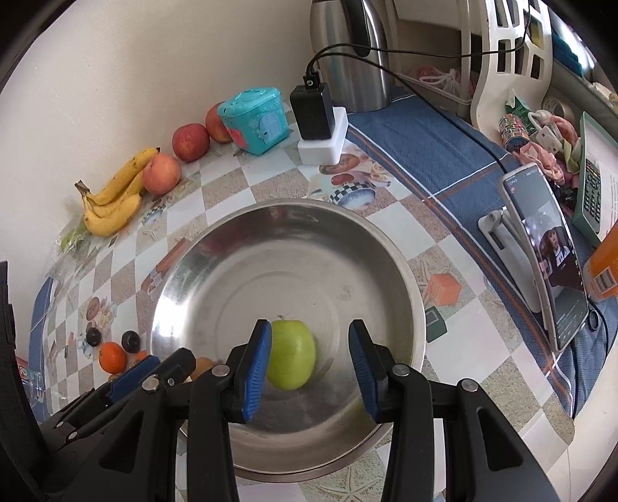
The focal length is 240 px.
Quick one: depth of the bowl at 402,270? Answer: About 15.7 centimeters.
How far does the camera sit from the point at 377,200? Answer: About 23.0 centimeters.
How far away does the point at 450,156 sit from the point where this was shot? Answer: About 24.3 centimeters.
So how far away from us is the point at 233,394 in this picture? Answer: About 6.9 centimeters.
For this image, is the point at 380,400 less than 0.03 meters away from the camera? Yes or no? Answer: No.
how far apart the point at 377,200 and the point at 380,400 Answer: About 20.3 centimeters.
